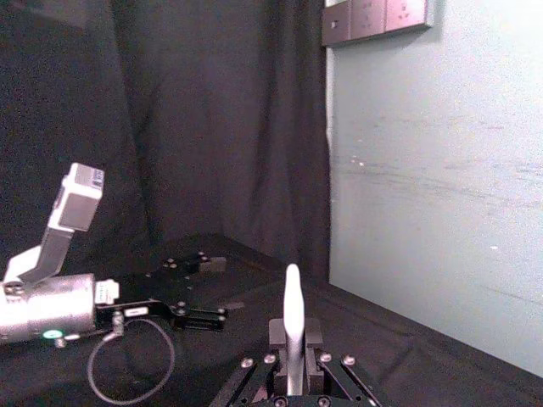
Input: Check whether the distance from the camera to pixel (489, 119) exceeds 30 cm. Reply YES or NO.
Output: YES.
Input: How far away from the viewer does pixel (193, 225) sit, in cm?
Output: 83.6 cm.
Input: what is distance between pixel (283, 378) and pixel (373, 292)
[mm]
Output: 823 mm.
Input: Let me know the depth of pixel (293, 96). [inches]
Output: 32.5 in.
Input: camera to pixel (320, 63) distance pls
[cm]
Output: 82.0 cm.
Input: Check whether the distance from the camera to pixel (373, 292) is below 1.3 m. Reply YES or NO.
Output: YES.
